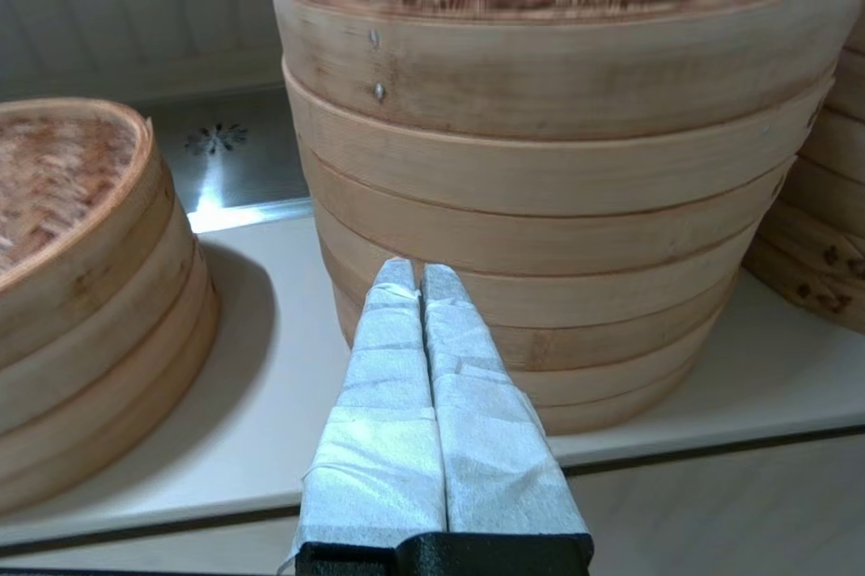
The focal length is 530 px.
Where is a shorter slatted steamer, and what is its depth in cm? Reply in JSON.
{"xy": [36, 304], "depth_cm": 25.4}
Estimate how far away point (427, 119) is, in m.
0.202
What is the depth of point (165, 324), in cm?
33.0
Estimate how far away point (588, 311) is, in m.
0.245
